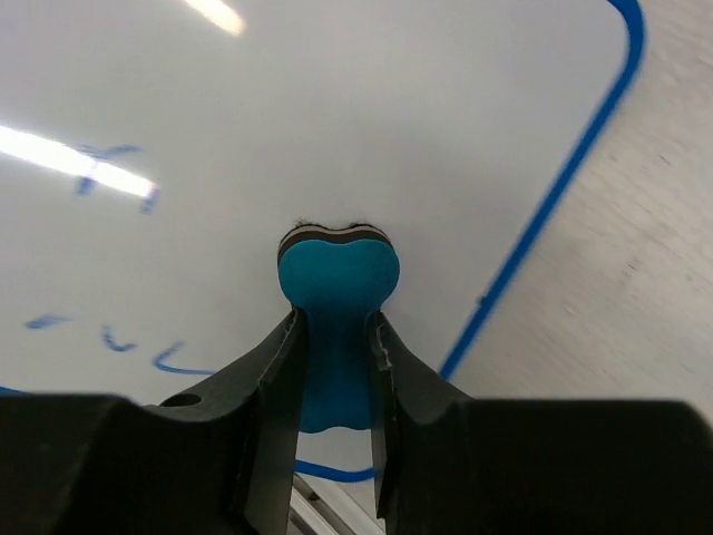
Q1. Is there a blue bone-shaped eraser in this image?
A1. Yes.

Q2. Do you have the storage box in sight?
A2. No.

